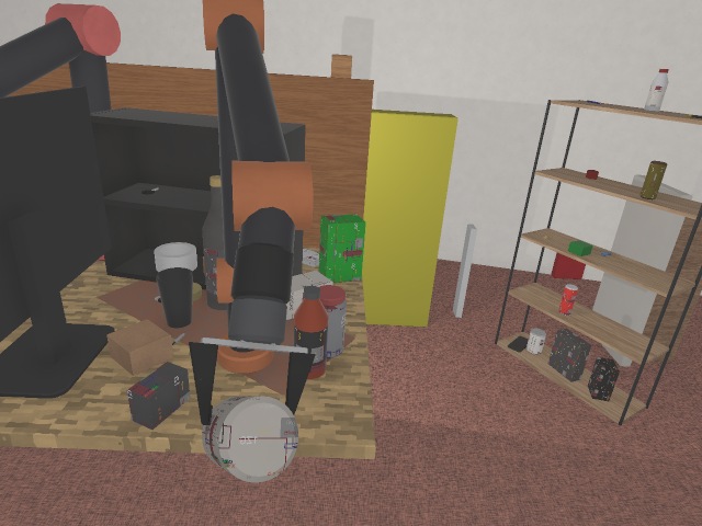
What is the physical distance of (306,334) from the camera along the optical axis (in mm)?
846

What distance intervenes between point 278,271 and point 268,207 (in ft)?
0.242

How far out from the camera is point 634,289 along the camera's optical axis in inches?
88.69

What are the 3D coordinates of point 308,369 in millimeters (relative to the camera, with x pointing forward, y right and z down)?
(532, -47, 120)

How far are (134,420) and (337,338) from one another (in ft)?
1.234

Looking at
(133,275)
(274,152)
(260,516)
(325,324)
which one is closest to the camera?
(274,152)

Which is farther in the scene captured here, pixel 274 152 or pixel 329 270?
pixel 329 270

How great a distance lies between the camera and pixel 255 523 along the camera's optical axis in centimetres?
145.3

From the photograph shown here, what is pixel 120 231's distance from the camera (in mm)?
1221

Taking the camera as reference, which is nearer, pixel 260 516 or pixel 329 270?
pixel 329 270

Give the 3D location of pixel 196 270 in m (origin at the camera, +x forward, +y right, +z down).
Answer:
(1.242, -0.403, 0.019)

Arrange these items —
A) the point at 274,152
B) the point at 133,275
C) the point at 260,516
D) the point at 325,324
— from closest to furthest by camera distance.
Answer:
the point at 274,152 → the point at 325,324 → the point at 133,275 → the point at 260,516

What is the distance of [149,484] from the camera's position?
155.4cm

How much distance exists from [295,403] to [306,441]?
0.263 metres

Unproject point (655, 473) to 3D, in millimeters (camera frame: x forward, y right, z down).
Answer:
(1728, 1107, 768)

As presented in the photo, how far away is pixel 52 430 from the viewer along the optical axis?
73.5cm

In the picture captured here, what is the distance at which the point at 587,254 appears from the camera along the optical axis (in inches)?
79.17

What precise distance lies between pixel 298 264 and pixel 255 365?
404 millimetres

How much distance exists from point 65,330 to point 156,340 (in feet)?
0.577

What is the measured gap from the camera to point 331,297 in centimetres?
89.7

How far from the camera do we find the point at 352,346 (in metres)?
0.992

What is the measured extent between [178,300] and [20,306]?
270 millimetres
